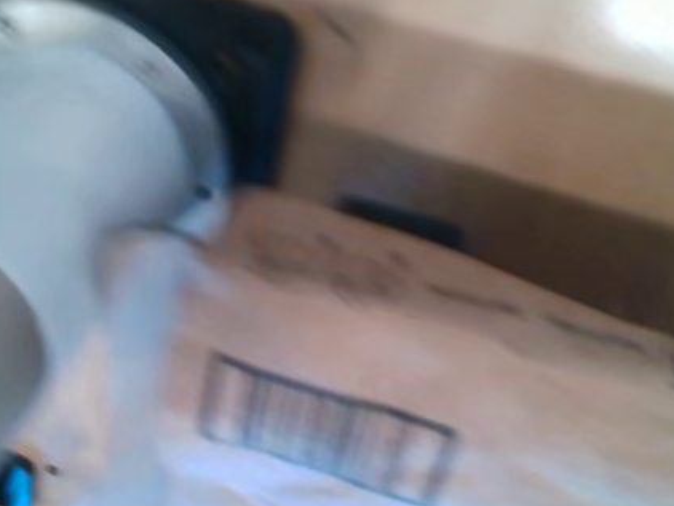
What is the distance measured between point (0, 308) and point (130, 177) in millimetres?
78

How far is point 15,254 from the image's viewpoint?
26.8 cm

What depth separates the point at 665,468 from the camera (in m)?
0.28

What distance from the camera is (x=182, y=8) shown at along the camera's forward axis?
336 millimetres

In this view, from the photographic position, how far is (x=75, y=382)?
482 mm

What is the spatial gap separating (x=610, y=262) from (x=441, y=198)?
2.57 inches

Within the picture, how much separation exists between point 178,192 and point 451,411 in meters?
0.14

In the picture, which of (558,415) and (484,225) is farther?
(484,225)

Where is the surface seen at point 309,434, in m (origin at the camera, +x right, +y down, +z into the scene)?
(-0.009, 0.057, 0.305)

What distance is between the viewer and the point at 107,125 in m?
0.32

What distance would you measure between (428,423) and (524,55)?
4.87 inches

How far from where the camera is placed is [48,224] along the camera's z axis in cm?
28.2

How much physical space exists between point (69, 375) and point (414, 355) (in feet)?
0.84

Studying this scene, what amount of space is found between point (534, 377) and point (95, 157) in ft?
0.50

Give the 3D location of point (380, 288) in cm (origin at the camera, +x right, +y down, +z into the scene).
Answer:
(1.3, 1.0, 28.3)

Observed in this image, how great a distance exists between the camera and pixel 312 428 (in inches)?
11.90

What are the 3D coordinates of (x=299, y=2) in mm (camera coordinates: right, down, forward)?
(-13, -85, 329)

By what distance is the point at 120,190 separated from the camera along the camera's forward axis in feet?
1.04

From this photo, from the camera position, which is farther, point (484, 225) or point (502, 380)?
point (484, 225)

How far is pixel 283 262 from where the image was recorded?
288 millimetres
